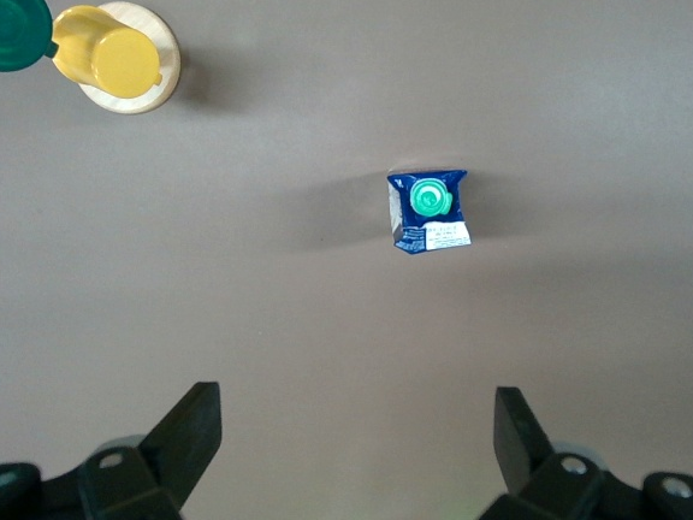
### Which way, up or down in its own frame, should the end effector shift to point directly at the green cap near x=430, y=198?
Up.

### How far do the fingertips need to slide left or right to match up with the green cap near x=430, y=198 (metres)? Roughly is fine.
Right: 0.05 m.

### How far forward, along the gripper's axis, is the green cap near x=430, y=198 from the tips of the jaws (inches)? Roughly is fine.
~10 in.

